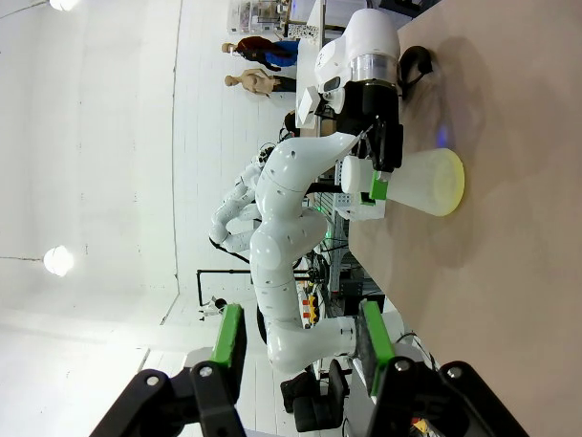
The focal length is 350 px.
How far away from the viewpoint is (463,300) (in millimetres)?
449

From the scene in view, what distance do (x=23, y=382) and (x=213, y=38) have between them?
4.14 metres

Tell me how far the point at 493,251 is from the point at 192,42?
4.15 m

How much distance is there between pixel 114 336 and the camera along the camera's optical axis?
3.10 meters

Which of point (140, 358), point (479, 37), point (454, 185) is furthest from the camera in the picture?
point (140, 358)

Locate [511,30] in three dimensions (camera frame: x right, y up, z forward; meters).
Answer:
(0.270, 0.232, 0.317)

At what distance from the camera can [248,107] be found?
155.84 inches

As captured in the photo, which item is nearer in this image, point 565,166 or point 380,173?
point 565,166

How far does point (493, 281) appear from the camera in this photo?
0.38 m

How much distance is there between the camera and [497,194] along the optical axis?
14.95 inches

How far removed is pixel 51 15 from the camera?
3137mm

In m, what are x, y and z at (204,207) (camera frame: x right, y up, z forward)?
(-1.055, 0.130, 4.114)

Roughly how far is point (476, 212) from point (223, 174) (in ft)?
12.57

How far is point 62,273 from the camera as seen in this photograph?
385.0 cm

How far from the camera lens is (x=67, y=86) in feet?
11.23

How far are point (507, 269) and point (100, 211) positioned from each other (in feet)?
14.25

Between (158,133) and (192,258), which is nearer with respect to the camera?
(158,133)

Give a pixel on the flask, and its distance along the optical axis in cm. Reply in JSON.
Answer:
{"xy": [431, 182], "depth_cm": 51.9}
